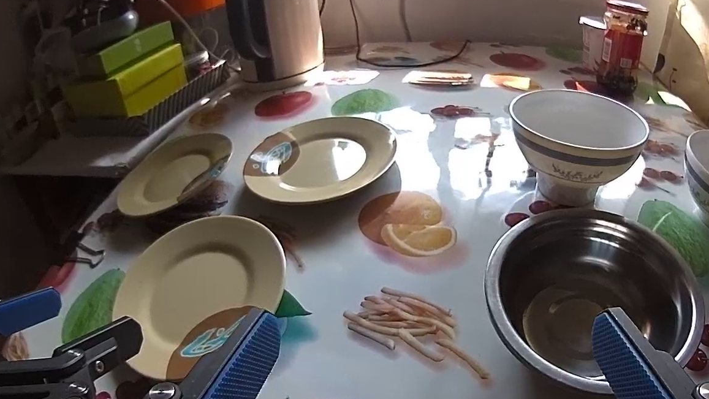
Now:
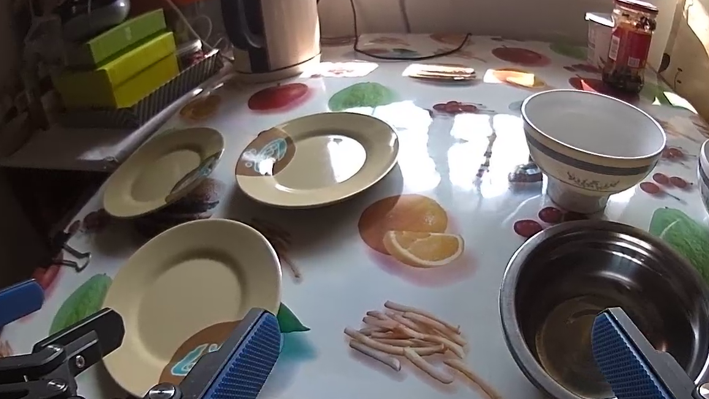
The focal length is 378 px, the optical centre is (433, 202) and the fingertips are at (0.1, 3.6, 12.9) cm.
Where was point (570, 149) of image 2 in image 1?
[555, 143]
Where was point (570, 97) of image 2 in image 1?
[558, 95]
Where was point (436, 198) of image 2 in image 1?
[433, 194]
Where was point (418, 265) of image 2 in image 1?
[413, 254]
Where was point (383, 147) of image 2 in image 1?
[382, 148]
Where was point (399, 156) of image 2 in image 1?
[397, 156]
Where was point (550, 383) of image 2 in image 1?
[535, 360]
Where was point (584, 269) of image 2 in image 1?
[566, 255]
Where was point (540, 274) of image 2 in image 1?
[524, 260]
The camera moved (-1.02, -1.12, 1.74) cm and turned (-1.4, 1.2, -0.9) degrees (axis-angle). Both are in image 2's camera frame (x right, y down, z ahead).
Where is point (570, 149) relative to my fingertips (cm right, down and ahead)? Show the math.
Match in image 1: (555, 143)
Lens distortion: too large to triangulate
Depth ≈ 22.1 cm
Right of the camera ≈ 8.5 cm
Down from the camera ≈ -3.3 cm
Offset = (right, down, depth) - fingertips = (8.5, -3.3, 22.1) - (0.1, 3.6, 12.9) = (8.4, -6.9, 9.2) cm
Would closing now pinch that exact spot? no
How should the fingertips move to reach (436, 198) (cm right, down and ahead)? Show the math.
Match in image 1: (433, 194)
Lens distortion: small
Corrected for the turn = (433, 194) rotated by (1.4, -1.2, 0.9) degrees = (425, 185)
Disparity in y = 185 - 198 = -13 px
Pixels from centre = 185 - 202 = -17 px
Depth = (focal length * move down - pixels from centre * move ahead) / disparity = (378 * (-1.12) - (-17) * 1.74) / (-13) = (-423.36 - (-29.58)) / (-13) = -393.78 / (-13) = 30.3 cm
Right of the camera = (x - centre x) * depth / focal length = (436 - 433) * 30.3 / 378 = 0.2 cm
Down from the camera = (y - centre y) * depth / focal length = (198 - 202) * 30.3 / 378 = -0.3 cm
Offset = (right, down, depth) - fingertips = (0.2, -0.3, 30.3) - (0.1, 3.6, 12.9) = (0.1, -3.9, 17.4) cm
Would closing now pinch that exact spot? no
